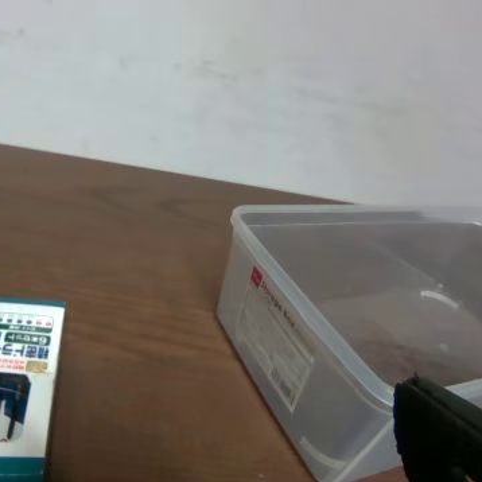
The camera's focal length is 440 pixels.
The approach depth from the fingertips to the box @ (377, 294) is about 30.4 cm.
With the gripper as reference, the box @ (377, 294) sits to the right.
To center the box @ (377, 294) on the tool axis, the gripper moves 19.5 cm to the right and 16.9 cm down.
